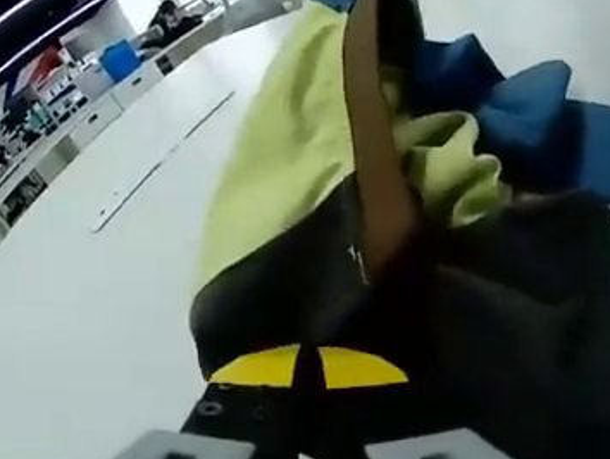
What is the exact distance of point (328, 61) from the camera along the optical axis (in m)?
0.153

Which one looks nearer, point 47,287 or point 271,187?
point 271,187

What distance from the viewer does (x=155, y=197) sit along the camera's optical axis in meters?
0.373

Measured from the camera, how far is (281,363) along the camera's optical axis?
0.341 feet

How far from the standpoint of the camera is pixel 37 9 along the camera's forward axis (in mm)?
3746

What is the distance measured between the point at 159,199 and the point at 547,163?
349 mm

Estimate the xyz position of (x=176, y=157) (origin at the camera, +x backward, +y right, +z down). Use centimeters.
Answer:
(-42.7, -16.0, -8.7)

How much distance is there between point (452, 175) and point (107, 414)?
0.240m

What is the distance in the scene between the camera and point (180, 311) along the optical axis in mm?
228

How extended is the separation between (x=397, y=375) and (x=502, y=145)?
0.122 meters

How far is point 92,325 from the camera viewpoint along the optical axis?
0.860 feet

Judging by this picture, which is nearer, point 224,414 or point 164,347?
point 224,414

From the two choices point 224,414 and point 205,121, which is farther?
point 205,121

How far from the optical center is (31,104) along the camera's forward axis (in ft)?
13.577

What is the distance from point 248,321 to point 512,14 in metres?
0.414

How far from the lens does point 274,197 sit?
0.142 meters

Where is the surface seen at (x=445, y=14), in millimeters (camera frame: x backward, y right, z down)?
(-384, 183, -272)

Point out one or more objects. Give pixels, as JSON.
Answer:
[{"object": "garment", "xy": [426, 220]}]
